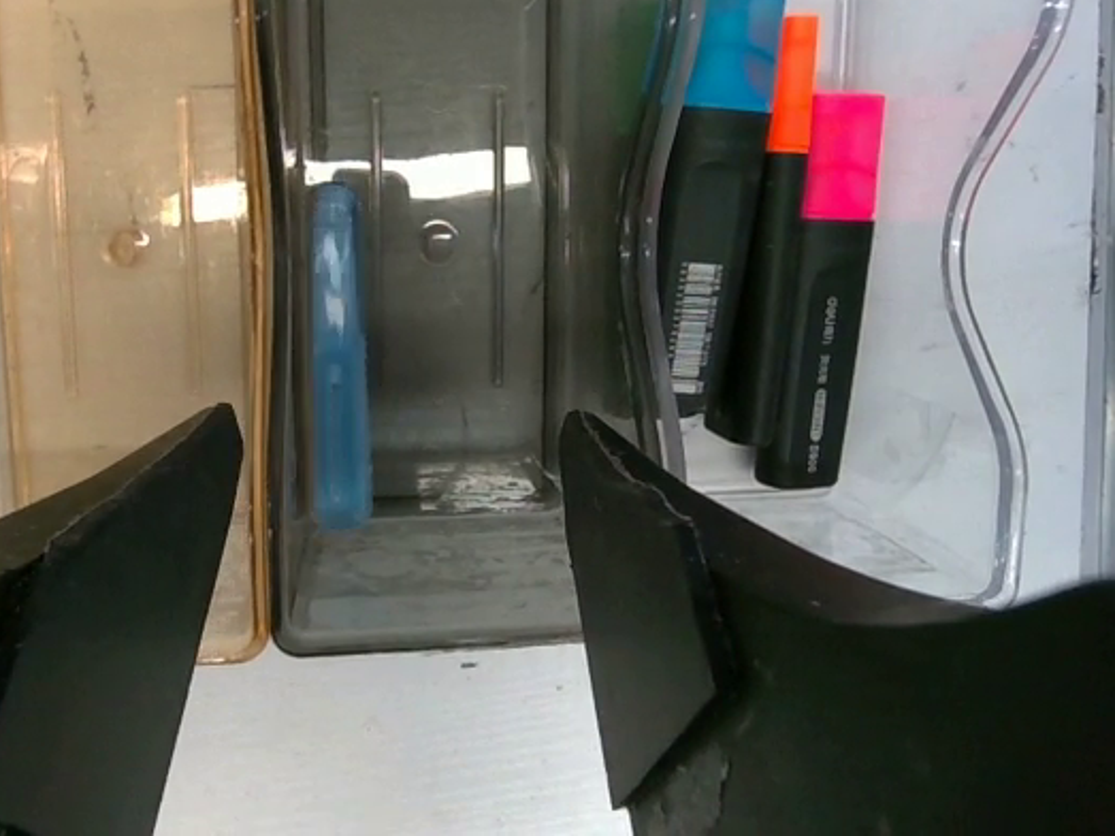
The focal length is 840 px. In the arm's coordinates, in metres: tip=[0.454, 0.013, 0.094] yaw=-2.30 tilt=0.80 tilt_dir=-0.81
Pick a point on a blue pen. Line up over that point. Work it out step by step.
Blue pen: pixel (335, 282)
Where the gripper would land: (386, 371)
Gap right in the picture ≈ -0.013 m
Gap up in the picture ≈ 0.025 m
Picture right, in the arm's axes = (cos(yaw), sin(yaw)) = (cos(-2.30), sin(-2.30)) = (-0.666, -0.746)
Picture up, in the arm's axes = (-sin(yaw), cos(yaw)) = (0.746, -0.666)
Move = gap right * picture right + gap up * picture up = -0.013 * (-0.666, -0.746) + 0.025 * (0.746, -0.666) = (0.027, -0.007) m
Goal = tip + move = (0.454, 0.013) + (0.027, -0.007) = (0.481, 0.006) m
Distance to move = sqrt(0.027^2 + (-0.007)^2) = 0.028 m
Lined up already (within 0.02 m)? 0.028 >= 0.02, so no
